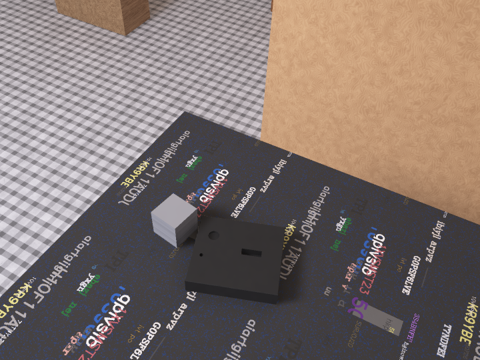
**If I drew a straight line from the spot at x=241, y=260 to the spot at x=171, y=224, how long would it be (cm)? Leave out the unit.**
8.4

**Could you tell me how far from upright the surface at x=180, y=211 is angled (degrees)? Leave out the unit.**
90

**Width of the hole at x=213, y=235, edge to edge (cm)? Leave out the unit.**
1.2

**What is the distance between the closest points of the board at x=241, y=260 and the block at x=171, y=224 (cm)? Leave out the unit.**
0.4

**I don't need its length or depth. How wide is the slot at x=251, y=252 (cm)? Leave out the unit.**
0.8

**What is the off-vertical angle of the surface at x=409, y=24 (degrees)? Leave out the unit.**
0

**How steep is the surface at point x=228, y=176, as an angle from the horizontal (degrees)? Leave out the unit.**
0

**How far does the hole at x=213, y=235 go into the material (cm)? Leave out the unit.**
0.3

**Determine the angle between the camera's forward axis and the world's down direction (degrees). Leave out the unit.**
43

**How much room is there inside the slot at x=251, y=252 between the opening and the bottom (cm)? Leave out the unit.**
0.8

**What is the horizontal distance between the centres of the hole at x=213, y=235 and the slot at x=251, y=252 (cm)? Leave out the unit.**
4.6

